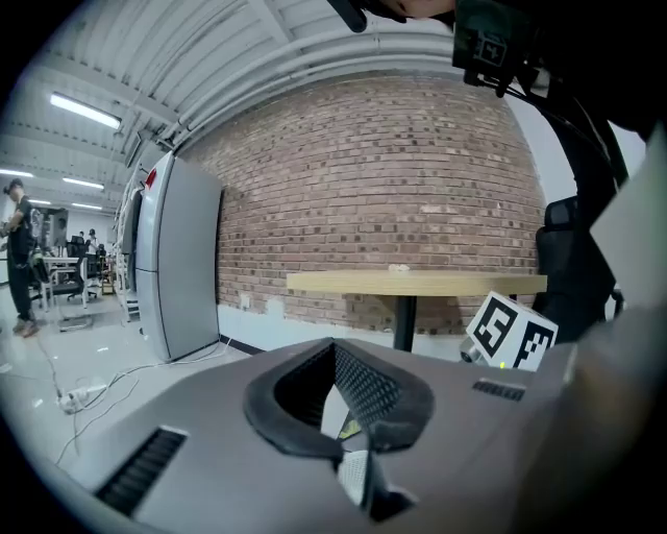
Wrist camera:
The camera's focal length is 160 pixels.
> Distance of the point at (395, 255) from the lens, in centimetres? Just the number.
88.0
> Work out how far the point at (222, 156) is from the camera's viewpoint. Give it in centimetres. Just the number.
131.5
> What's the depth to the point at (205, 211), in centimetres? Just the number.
108.1
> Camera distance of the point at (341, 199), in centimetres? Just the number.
96.6
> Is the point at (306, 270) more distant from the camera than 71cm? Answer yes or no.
Yes
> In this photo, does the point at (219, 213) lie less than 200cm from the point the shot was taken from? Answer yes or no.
Yes
